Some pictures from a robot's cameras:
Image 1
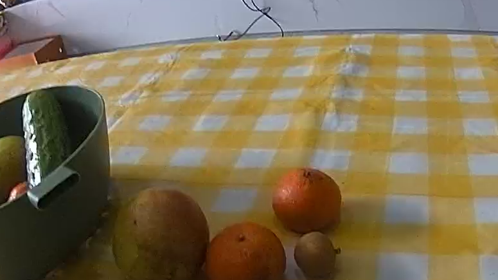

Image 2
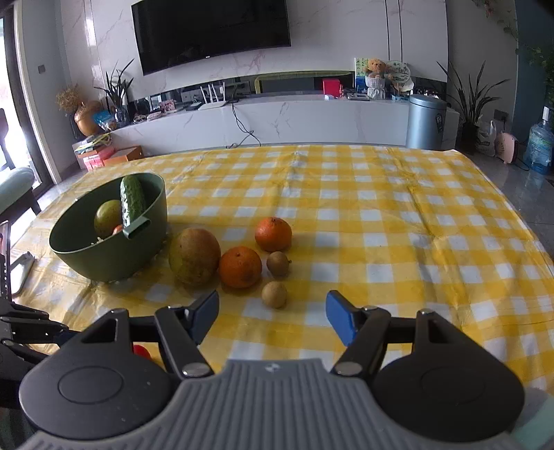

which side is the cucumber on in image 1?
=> Left
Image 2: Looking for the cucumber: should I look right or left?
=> Left
